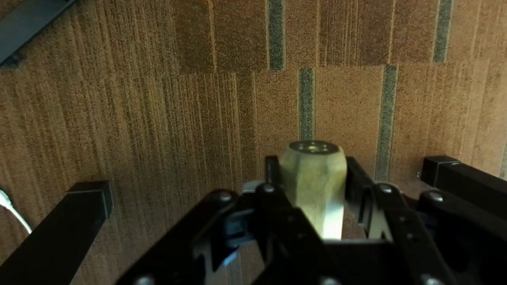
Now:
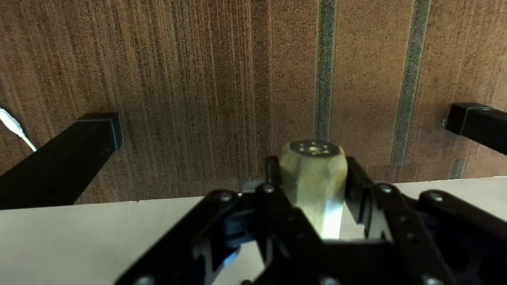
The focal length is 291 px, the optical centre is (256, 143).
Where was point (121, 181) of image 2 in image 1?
[109, 245]
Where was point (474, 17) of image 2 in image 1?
[437, 83]
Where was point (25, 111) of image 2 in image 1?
[14, 183]
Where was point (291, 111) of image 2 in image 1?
hidden
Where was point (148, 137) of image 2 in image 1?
[138, 202]
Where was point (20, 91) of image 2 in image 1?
[11, 164]
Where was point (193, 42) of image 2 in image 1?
[182, 113]
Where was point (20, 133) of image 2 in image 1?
[7, 205]
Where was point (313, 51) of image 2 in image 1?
[295, 116]
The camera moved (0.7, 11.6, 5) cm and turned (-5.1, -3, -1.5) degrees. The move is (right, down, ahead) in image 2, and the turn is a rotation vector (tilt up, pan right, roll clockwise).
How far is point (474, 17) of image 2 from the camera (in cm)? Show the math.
Same point in image 1: (437, 83)
Lens distortion: small
Without the rotation = (437, 83) rotated by (5.1, 3, 1.5) degrees = (465, 58)
Shift in y = 58 − 17 = 41 px
Pixels from centre = 58 − 143 = -85 px
Depth = (focal length × move down − pixels from centre × move ahead) ÷ shift = (291 × 11.6 − (-85) × 5) ÷ 41 = (3375.6 − (-425)) ÷ 41 = 3800.6 ÷ 41 = 92.7 cm
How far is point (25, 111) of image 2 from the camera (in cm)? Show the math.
Same point in image 1: (14, 183)
Lens distortion: small
Without the rotation = (14, 183) rotated by (5.1, 3, 1.5) degrees = (40, 150)
Shift in y = 150 − 111 = 39 px
Pixels from centre = 150 − 143 = 7 px
Depth = (focal length × move down − pixels from centre × move ahead) ÷ shift = (291 × 11.6 − 7 × 5) ÷ 39 = (3375.6 − 35) ÷ 39 = 3340.6 ÷ 39 = 85.7 cm
